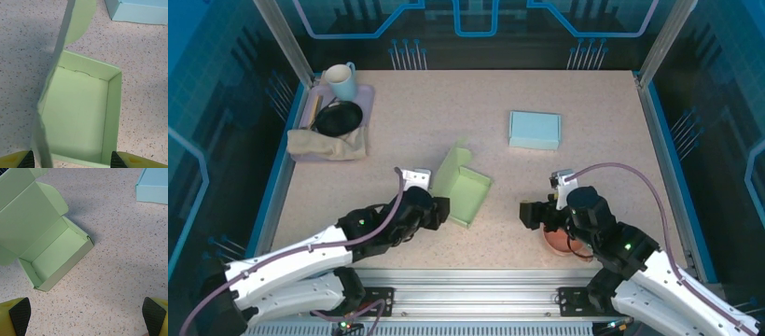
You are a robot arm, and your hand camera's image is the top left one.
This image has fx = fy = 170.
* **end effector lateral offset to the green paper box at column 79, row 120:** 0.9 centimeters to the right
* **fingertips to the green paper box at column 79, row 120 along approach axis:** 14.6 centimeters
